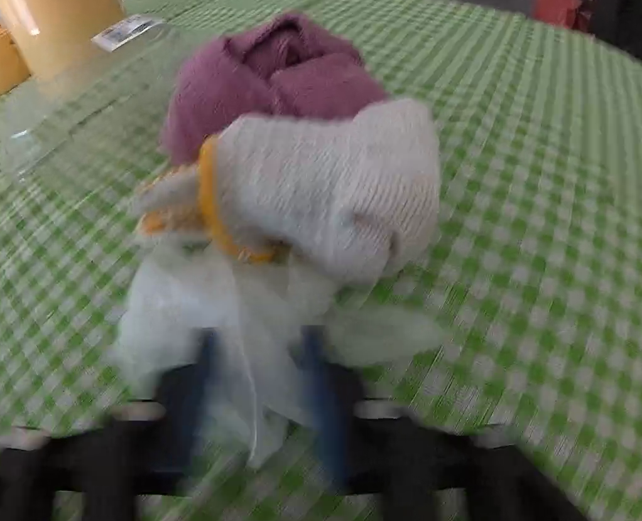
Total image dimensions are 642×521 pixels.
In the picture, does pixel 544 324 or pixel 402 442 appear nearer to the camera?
pixel 402 442

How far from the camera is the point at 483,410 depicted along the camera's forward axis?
0.366ft

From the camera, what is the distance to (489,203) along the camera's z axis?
0.159m

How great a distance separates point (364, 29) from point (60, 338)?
301mm

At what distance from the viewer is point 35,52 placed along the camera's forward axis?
29.0 centimetres

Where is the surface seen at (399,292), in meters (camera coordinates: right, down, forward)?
(0.029, 0.012, 0.139)

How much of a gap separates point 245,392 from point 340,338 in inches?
1.51

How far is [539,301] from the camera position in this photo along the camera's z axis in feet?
0.427

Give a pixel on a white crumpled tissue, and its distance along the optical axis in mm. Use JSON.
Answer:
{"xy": [225, 318], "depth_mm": 112}

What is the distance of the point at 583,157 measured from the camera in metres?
0.170

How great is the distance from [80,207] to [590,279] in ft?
0.835

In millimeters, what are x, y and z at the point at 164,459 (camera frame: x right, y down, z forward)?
(-29, 40, 64)

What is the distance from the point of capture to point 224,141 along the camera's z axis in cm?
11.7

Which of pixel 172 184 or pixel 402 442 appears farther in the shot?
pixel 172 184

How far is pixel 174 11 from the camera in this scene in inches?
14.94

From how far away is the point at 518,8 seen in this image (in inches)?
81.49

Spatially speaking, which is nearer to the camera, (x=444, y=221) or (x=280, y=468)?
(x=280, y=468)

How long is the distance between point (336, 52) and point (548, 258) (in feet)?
0.414
